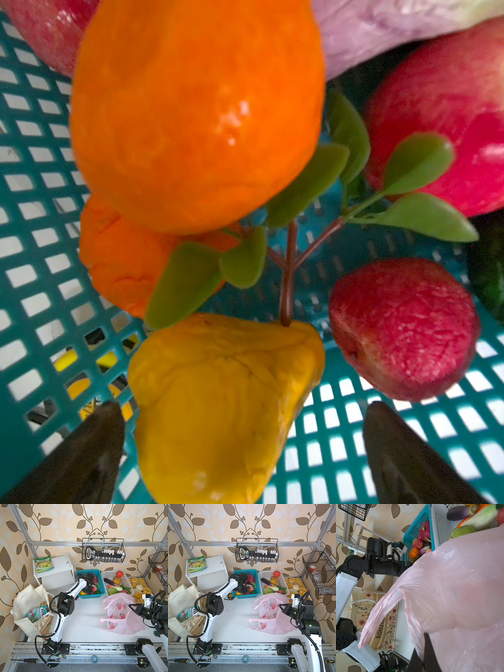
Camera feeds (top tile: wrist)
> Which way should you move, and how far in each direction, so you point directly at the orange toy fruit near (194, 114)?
Left by 0.9 cm, then up by 8.6 cm.
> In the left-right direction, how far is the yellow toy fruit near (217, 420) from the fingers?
Left by 0.7 cm.
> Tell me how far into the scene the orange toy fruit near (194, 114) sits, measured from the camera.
About 5.6 cm.
